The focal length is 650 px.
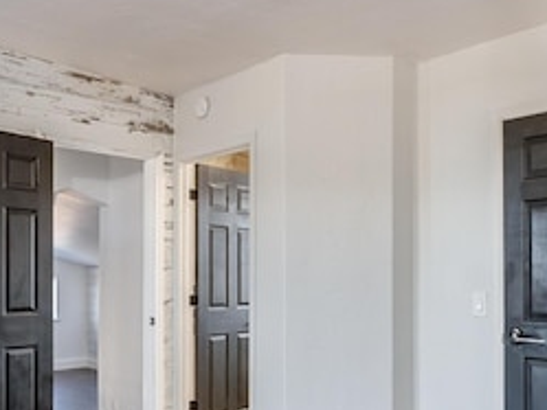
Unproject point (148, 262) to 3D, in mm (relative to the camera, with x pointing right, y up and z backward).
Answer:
(-900, -420, -4584)

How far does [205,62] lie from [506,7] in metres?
1.70

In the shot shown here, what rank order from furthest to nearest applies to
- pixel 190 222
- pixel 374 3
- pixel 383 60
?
1. pixel 190 222
2. pixel 383 60
3. pixel 374 3

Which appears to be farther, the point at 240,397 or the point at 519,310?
the point at 240,397

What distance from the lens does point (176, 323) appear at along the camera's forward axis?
4.52 metres

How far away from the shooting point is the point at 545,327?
3.33m

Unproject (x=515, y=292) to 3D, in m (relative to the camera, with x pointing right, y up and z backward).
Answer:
(1.27, -0.48, -3.47)

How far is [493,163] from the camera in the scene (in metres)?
3.66

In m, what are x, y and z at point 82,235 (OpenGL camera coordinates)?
(-2.49, -0.42, -8.34)

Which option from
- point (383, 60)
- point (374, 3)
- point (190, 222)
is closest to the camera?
point (374, 3)

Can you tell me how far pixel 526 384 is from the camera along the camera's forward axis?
337cm

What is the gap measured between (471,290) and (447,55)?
1.36m

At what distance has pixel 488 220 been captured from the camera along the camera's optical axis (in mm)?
3641

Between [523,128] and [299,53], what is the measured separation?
1306 mm

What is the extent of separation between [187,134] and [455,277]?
81.7 inches

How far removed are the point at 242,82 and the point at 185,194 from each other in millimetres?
939

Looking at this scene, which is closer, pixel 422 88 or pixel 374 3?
pixel 374 3

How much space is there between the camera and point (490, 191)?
366 centimetres

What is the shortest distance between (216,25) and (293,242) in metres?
1.27

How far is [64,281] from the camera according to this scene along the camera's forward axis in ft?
30.6

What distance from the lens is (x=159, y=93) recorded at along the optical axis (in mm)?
4695

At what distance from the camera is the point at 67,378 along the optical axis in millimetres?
8261

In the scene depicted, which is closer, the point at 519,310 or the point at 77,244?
the point at 519,310
